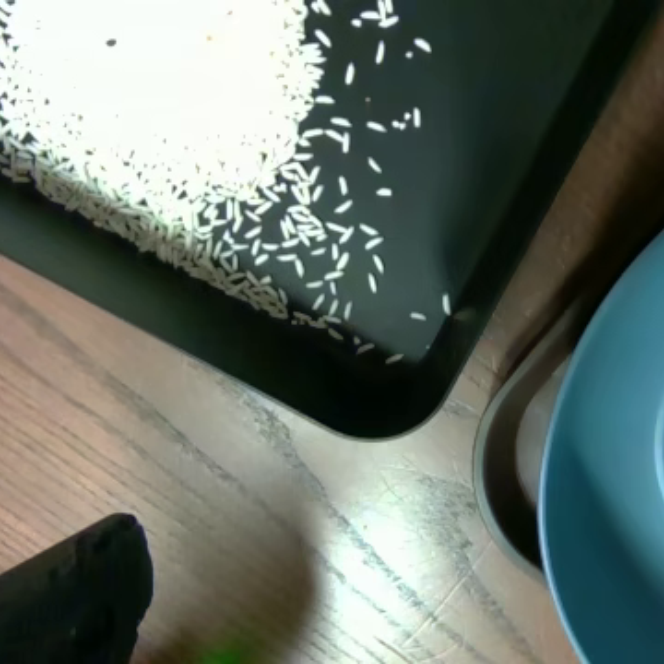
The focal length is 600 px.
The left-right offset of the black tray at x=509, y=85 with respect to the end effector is 0.028 meters to the right.
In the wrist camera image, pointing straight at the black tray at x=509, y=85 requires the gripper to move up.
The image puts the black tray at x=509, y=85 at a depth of 0.185 meters.
